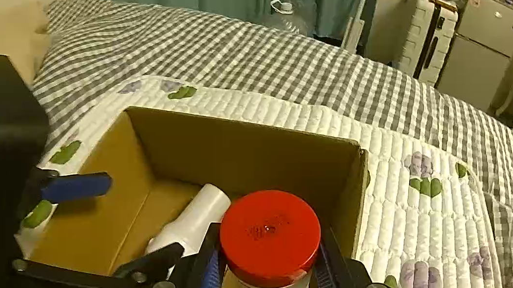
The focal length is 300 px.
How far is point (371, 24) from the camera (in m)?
1.945
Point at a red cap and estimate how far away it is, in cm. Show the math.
Location: (269, 231)
Edges: (220, 239), (319, 239)
Apparent span = 319 − 220 = 99 px
Real span ≈ 3.4 cm
Depth = focal length × real span / apparent span = 300 × 3.4 / 99 = 10.3 cm
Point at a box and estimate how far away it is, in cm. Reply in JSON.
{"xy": [158, 156], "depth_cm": 30.4}
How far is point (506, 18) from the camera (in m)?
1.197
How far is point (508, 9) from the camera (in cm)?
115.8
